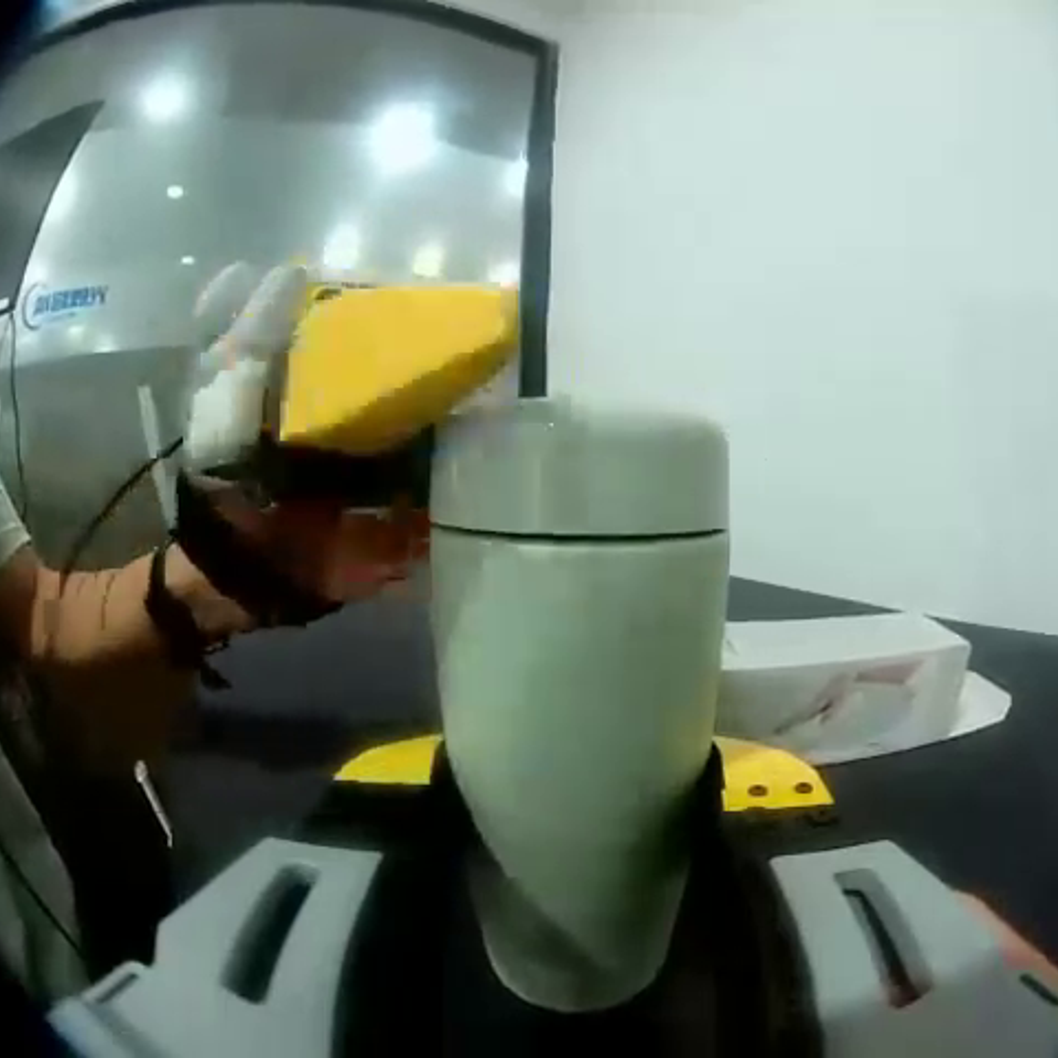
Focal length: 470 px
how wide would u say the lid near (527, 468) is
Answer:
Something like 2 centimeters.
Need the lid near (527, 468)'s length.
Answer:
I make the lid near (527, 468) about 5 centimeters.
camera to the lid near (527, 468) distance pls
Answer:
Somewhere near 7 centimeters.
